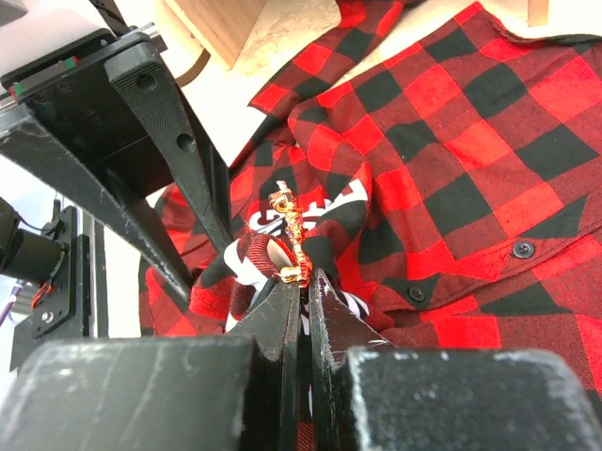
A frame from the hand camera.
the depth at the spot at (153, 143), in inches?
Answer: 7.1 in.
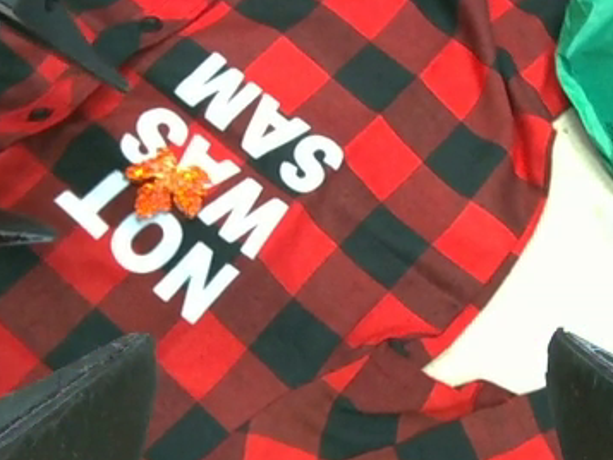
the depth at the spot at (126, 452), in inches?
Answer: 5.1 in.
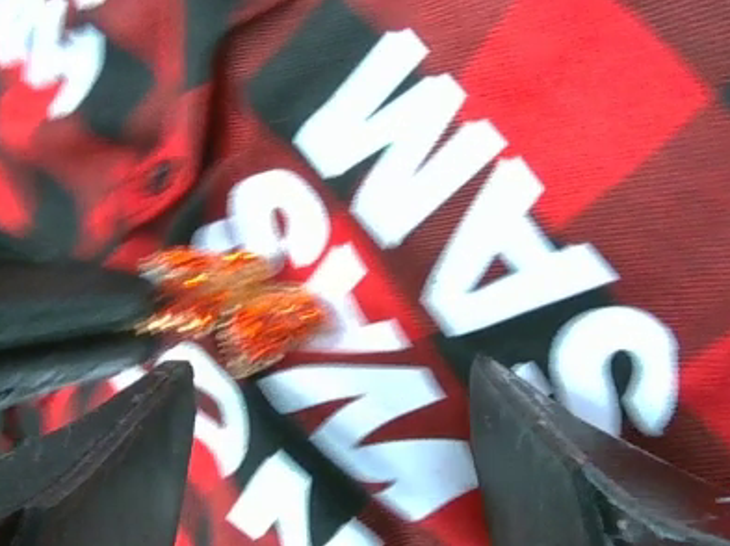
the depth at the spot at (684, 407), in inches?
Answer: 5.6 in.
